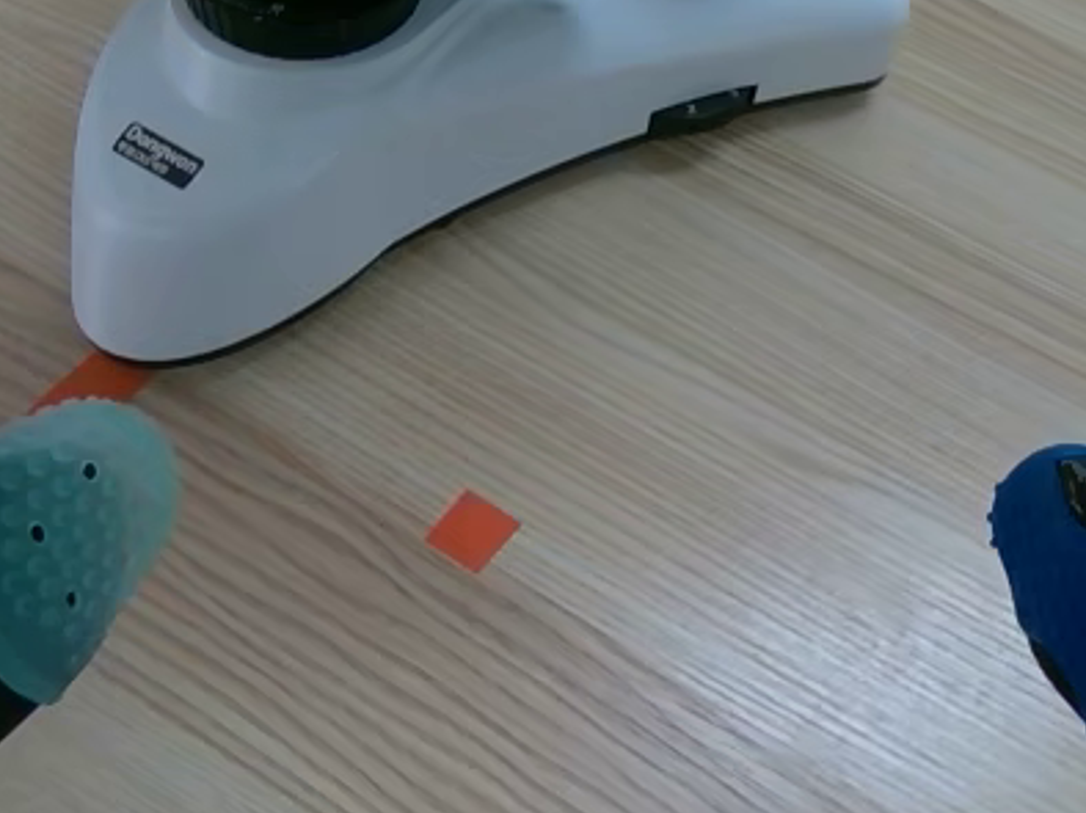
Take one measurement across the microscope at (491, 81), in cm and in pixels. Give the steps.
Real span ~ 25.9 cm
Edges: (92, 81), (877, 81)
Apparent span = 877 - 92 = 785 px
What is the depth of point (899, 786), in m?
0.284
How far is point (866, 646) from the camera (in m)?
0.302
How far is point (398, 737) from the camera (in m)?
0.273
